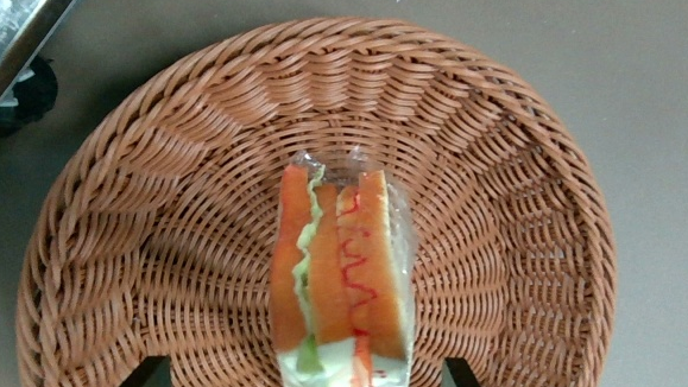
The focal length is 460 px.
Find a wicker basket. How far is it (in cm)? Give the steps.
Location: (146, 262)
Edges: (25, 260), (614, 255)
Apparent size = √((614 - 25)² + (260 - 255)²) = 589 px
Real size ≈ 27.9 cm
Depth = focal length · real size / apparent size = 460 · 27.9 / 589 = 21.8 cm
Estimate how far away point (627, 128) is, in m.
0.303
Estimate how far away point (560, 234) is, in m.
0.251
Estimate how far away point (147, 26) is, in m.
0.230
